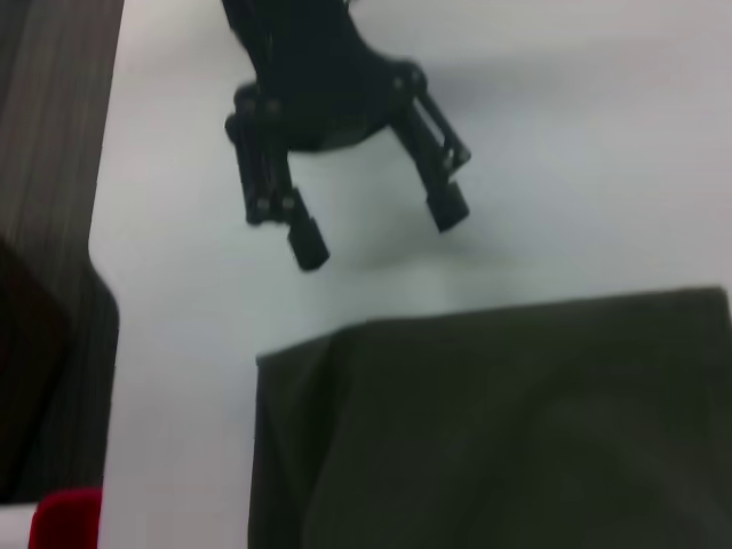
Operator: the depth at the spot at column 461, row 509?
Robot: ~12.6 inches.
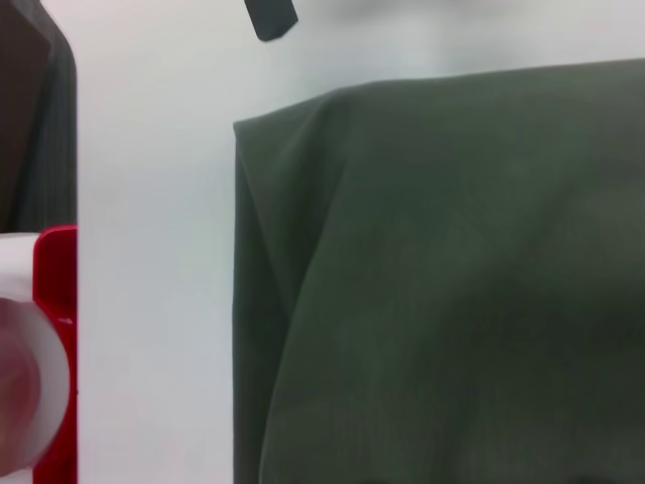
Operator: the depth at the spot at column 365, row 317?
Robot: ~9.6 inches.
